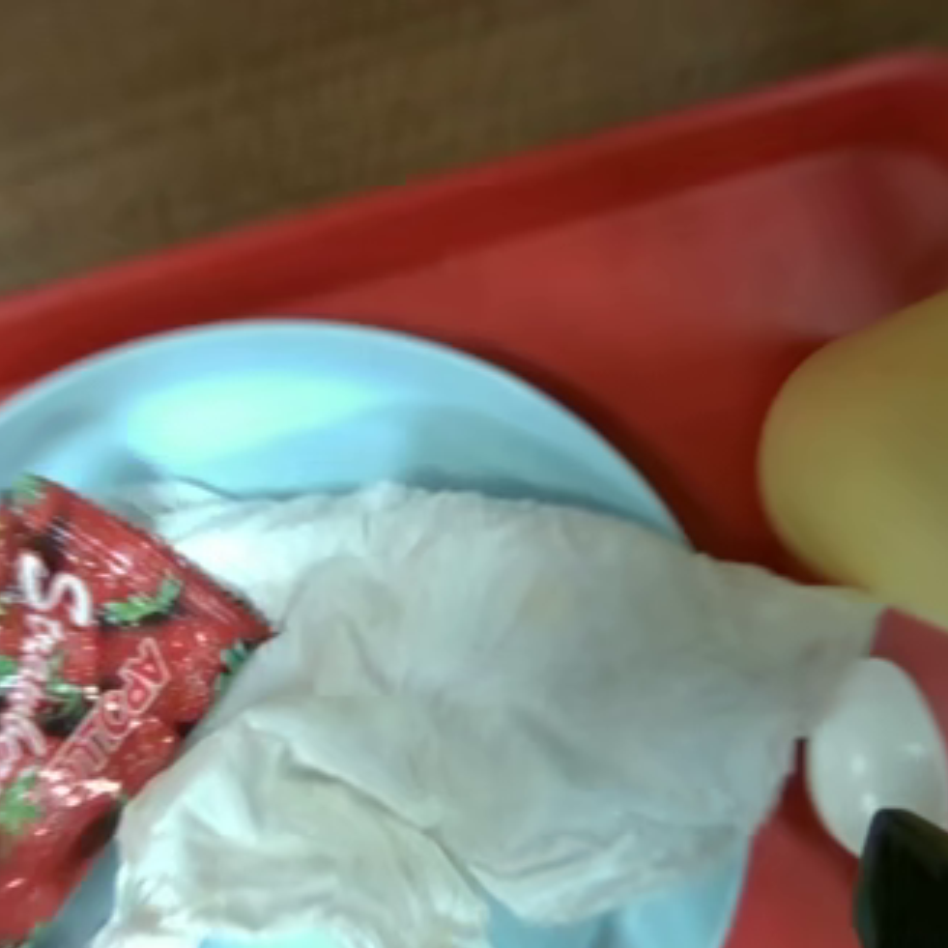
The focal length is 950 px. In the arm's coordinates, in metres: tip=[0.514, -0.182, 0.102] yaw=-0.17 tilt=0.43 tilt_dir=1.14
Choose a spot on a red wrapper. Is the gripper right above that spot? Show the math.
Red wrapper: pixel (15, 711)
Spot straight below the gripper: (352, 677)
Error right in the picture ≈ -0.062 m
Error up in the picture ≈ -0.006 m
Picture right, in the arm's axes = (cos(yaw), sin(yaw)) = (cos(-0.17), sin(-0.17)) = (0.986, -0.169)
Picture up, in the arm's axes = (-sin(yaw), cos(yaw)) = (0.169, 0.986)
Move = error right × picture right + error up × picture up = -0.062 × (0.986, -0.169) + (-0.006) × (0.169, 0.986) = (-0.062, 0.005) m
New position = tip + move = (0.514, -0.182) + (-0.062, 0.005) = (0.452, -0.177) m
Distance to move = √((-0.062)² + 0.005²) = 0.062 m
Lined up (within 0.02 m)? 0.062 ≥ 0.02, so no
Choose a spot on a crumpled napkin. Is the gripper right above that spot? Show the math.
Crumpled napkin: pixel (494, 726)
Spot straight below the gripper: (352, 677)
Error right in the picture ≈ 0.028 m
Error up in the picture ≈ -0.009 m
Picture right, in the arm's axes = (cos(yaw), sin(yaw)) = (cos(-0.17), sin(-0.17)) = (0.986, -0.169)
Picture up, in the arm's axes = (-sin(yaw), cos(yaw)) = (0.169, 0.986)
Move = error right × picture right + error up × picture up = 0.028 × (0.986, -0.169) + (-0.009) × (0.169, 0.986) = (0.026, -0.014) m
New position = tip + move = (0.514, -0.182) + (0.026, -0.014) = (0.540, -0.196) m
Distance to move = √(0.026² + (-0.014)²) = 0.030 m
Lined up (within 0.02 m)? 0.030 ≥ 0.02, so no
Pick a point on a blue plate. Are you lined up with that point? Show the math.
Blue plate: pixel (233, 407)
Spot straight below the gripper: (352, 677)
Error right in the picture ≈ -0.023 m
Error up in the picture ≈ 0.053 m
Picture right, in the arm's axes = (cos(yaw), sin(yaw)) = (cos(-0.17), sin(-0.17)) = (0.986, -0.169)
Picture up, in the arm's axes = (-sin(yaw), cos(yaw)) = (0.169, 0.986)
Move = error right × picture right + error up × picture up = -0.023 × (0.986, -0.169) + 0.053 × (0.169, 0.986) = (-0.014, 0.056) m
New position = tip + move = (0.514, -0.182) + (-0.014, 0.056) = (0.500, -0.126) m
Distance to move = √((-0.014)² + 0.056²) = 0.058 m
Lined up (within 0.02 m)? 0.058 ≥ 0.02, so no
